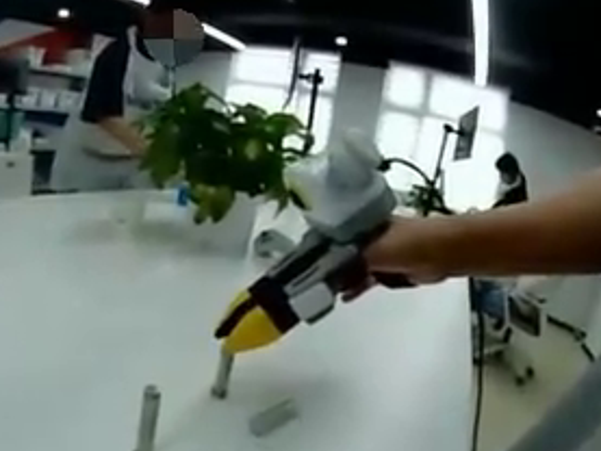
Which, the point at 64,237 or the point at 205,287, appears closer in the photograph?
the point at 205,287

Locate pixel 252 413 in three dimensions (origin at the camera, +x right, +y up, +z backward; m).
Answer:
(-0.037, -0.157, -0.363)

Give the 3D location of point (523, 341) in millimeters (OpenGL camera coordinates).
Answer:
(2154, -929, -3892)

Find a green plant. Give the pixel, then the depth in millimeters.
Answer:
(228, 148), 858 millimeters

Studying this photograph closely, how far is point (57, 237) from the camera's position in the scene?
2.534 ft

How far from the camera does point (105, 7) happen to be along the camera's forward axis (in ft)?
17.347

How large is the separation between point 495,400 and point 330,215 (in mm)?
2675

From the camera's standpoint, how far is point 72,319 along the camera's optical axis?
449mm

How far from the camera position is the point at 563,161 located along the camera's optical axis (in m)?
4.539

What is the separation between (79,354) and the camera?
1.246 ft

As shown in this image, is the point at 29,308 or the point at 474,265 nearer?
the point at 474,265

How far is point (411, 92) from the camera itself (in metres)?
5.188

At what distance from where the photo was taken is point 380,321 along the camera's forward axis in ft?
2.304

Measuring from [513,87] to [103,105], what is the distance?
15.428 feet

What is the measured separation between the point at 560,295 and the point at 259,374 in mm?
5155

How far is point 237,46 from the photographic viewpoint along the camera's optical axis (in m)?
5.690

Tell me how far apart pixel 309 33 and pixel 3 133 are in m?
3.586

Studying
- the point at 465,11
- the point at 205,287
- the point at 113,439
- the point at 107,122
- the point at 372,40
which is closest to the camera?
the point at 113,439
